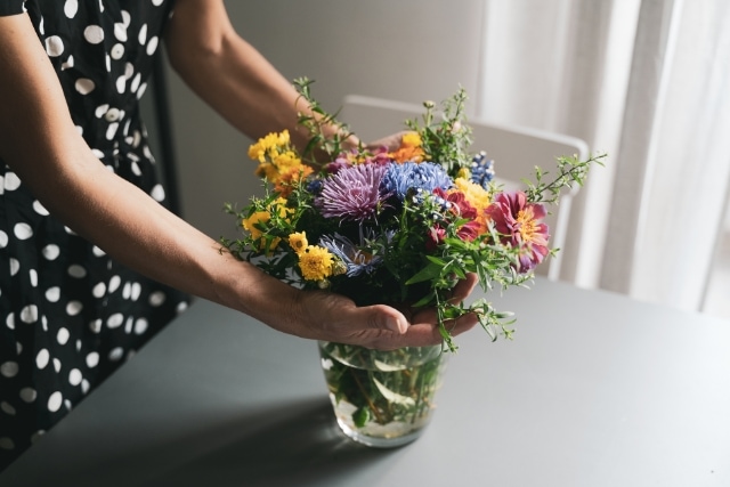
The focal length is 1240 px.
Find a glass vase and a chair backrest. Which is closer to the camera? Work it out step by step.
Glass vase: pixel (382, 390), depth ≈ 123.3 cm
Chair backrest: pixel (487, 138), depth ≈ 167.6 cm
Depths: 123.3 < 167.6
Closer: glass vase
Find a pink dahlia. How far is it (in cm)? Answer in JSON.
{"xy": [520, 227], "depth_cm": 111.7}
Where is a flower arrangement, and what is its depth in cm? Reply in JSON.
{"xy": [398, 216], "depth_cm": 115.3}
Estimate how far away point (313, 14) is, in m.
2.048
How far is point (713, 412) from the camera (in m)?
1.331
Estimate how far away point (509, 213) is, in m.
1.120
